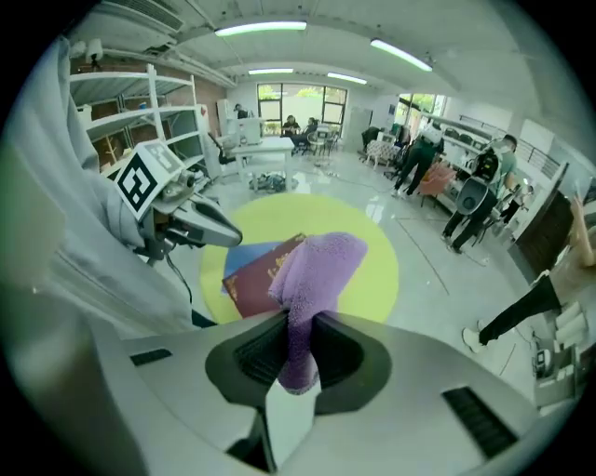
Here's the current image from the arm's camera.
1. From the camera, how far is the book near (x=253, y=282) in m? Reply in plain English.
Close to 0.28 metres.
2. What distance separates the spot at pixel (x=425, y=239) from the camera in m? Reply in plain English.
It's about 1.67 metres away.
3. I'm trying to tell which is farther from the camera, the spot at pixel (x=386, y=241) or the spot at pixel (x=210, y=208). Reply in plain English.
That's the spot at pixel (x=386, y=241).
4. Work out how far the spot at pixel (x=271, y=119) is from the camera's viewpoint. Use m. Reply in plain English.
It's roughly 4.25 metres from the lens.
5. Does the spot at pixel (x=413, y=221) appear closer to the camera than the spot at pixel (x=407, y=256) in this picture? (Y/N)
N.
